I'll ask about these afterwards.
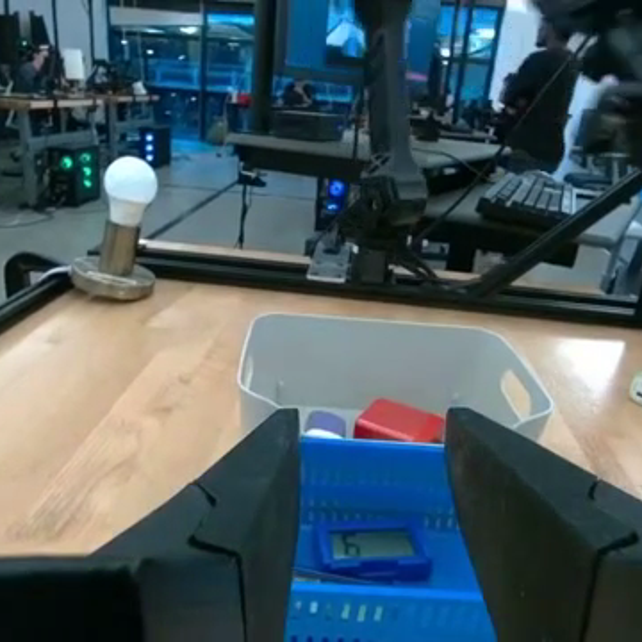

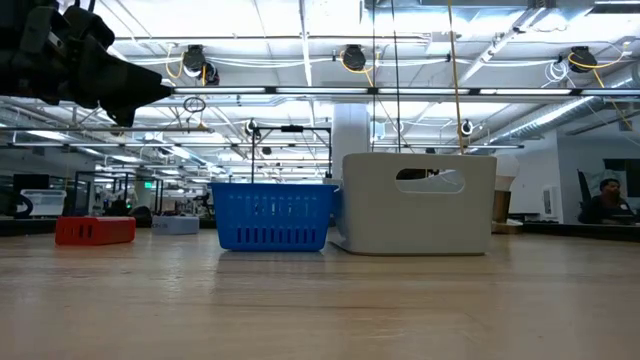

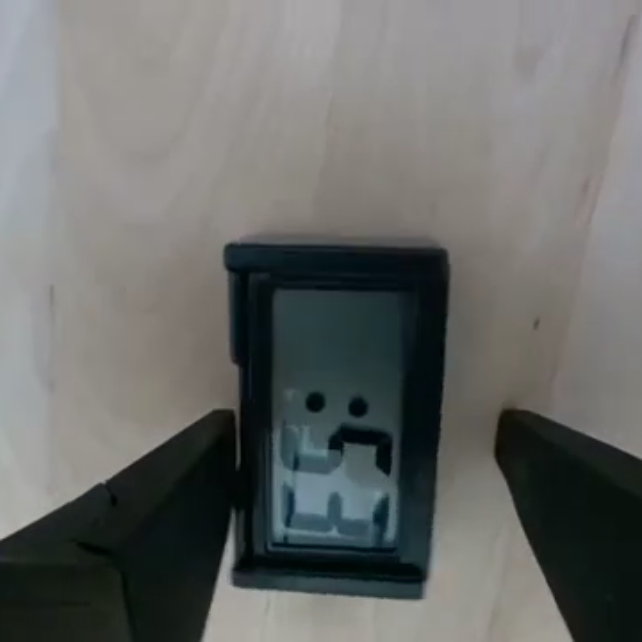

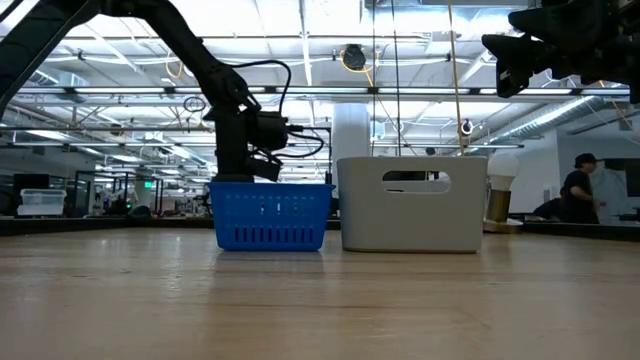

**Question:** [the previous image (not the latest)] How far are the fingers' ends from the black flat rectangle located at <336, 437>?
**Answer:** 0.8 inches

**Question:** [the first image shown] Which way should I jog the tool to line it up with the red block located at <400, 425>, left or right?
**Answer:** Right

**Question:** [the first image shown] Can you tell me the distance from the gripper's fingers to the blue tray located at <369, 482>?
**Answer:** 9.6 inches

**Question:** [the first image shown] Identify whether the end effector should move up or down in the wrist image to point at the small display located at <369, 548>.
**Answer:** Down

